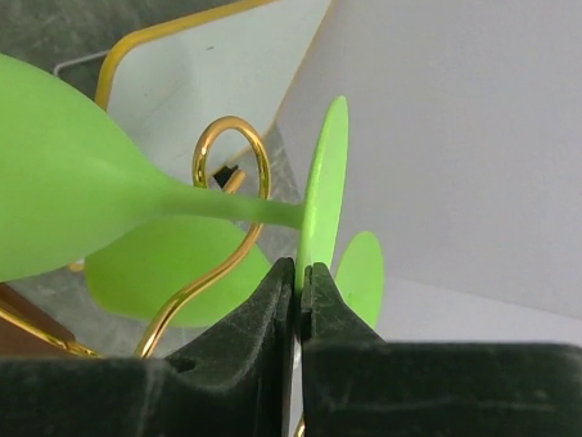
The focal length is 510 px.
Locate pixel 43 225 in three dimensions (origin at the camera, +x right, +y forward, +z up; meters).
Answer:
(-0.072, 0.151, -0.002)

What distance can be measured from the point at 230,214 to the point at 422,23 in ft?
1.298

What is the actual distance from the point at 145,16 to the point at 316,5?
15.3 cm

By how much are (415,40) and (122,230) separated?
415mm

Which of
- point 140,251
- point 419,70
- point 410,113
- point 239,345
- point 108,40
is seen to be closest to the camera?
point 239,345

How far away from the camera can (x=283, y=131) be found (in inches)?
26.61

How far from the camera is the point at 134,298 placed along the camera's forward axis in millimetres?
315

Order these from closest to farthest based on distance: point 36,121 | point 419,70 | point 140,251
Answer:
point 36,121 < point 140,251 < point 419,70

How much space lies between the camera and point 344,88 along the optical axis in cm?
57.4

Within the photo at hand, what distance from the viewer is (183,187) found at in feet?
0.526

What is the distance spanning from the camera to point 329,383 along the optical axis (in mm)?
33

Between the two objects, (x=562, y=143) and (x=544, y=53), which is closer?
(x=544, y=53)

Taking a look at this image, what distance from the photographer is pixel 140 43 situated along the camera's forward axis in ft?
0.888

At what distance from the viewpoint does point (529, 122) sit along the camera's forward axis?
496 millimetres

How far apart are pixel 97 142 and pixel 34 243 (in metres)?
0.035

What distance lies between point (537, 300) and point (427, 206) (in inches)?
7.92

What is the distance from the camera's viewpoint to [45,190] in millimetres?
147

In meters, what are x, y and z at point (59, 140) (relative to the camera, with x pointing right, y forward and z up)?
(-0.067, 0.150, 0.023)

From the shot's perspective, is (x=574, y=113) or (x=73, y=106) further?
(x=574, y=113)

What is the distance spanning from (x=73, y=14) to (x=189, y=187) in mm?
301

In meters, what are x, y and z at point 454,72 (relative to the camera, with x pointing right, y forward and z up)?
(0.165, 0.497, 0.147)

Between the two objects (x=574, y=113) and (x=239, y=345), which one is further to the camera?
(x=574, y=113)

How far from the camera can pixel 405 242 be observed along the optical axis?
28.08 inches
